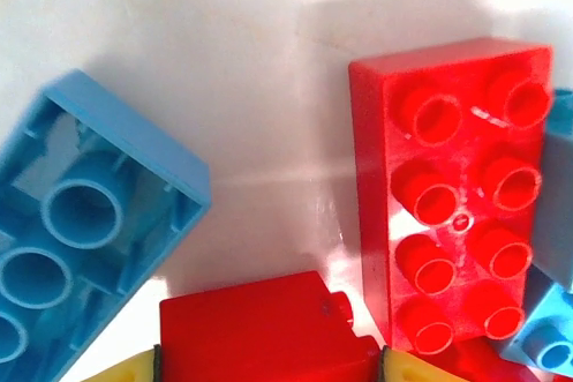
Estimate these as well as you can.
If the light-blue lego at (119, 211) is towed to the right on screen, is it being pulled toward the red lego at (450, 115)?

Yes.

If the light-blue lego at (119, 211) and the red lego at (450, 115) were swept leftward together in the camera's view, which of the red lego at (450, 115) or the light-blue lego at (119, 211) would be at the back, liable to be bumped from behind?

The red lego.

